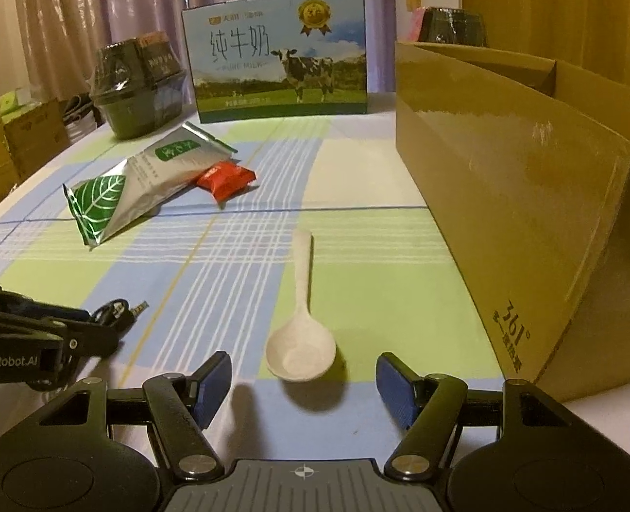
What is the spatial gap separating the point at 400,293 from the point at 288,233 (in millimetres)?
105

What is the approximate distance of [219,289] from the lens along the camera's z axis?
23.4cm

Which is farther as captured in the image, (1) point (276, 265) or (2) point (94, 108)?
(2) point (94, 108)

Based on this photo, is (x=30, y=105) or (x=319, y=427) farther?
(x=30, y=105)

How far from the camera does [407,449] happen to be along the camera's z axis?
60mm

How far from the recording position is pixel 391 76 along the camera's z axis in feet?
4.351

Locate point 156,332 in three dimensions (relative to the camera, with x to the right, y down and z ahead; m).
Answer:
(-0.096, 0.046, 0.203)

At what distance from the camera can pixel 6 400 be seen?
0.153 m

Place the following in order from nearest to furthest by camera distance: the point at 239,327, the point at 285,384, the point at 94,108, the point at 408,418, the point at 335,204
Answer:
the point at 408,418 < the point at 285,384 < the point at 239,327 < the point at 335,204 < the point at 94,108

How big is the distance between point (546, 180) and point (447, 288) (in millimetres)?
117

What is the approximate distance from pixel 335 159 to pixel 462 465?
36.8cm

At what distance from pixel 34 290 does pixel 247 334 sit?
208 mm

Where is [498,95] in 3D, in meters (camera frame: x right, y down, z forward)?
(0.084, -0.074, 0.140)

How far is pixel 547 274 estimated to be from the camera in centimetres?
12.1

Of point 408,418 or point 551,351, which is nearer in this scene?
point 408,418

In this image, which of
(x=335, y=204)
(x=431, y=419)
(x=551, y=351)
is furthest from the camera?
(x=335, y=204)

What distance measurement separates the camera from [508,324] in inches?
6.19

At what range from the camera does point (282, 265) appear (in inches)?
9.85

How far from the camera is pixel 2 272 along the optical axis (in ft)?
0.886

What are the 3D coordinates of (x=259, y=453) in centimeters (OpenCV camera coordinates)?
(-2.4, 8.6, 14.0)

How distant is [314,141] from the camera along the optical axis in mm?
443

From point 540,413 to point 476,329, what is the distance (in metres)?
0.127

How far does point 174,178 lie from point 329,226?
172mm
